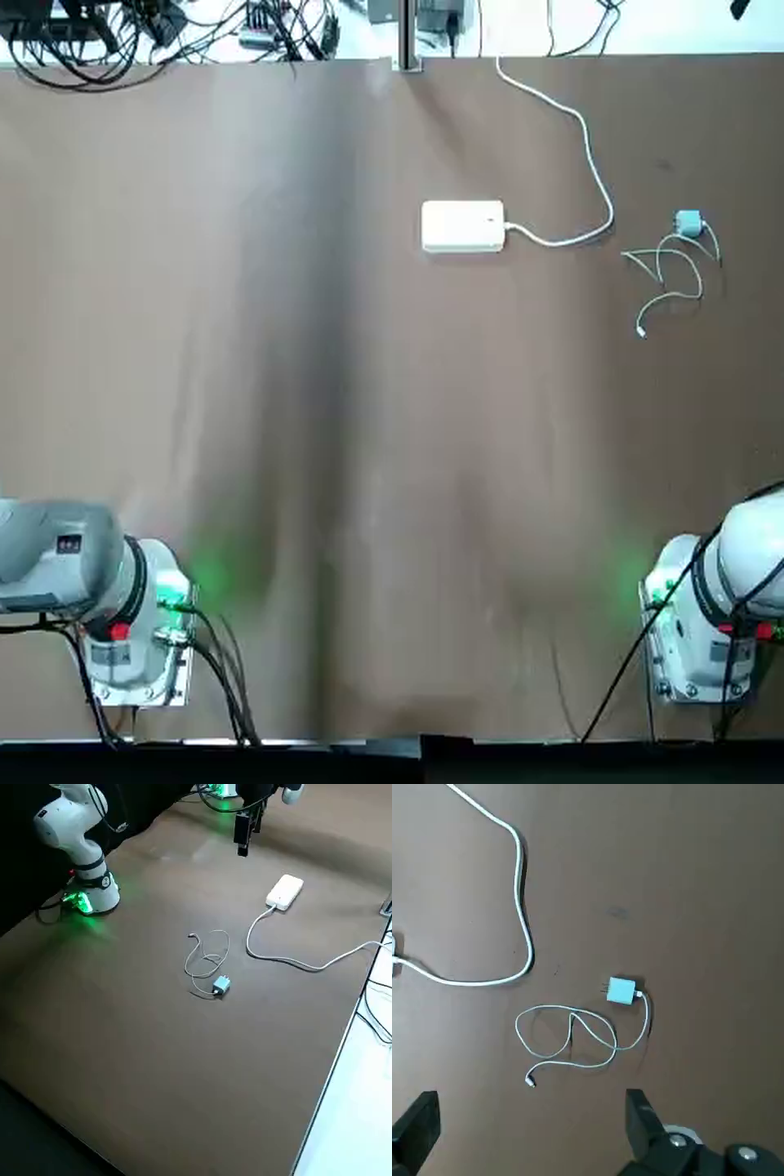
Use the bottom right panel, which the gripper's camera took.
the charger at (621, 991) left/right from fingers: Right by 129 mm
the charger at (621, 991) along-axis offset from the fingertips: 401 mm
